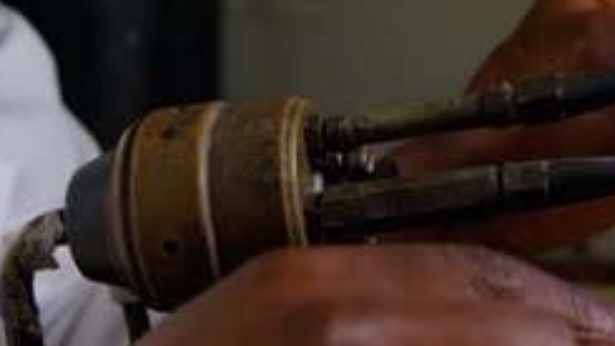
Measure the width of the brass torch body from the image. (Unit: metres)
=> 0.052 m.
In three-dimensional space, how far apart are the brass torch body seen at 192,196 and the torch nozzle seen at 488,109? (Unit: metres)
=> 0.096 m.
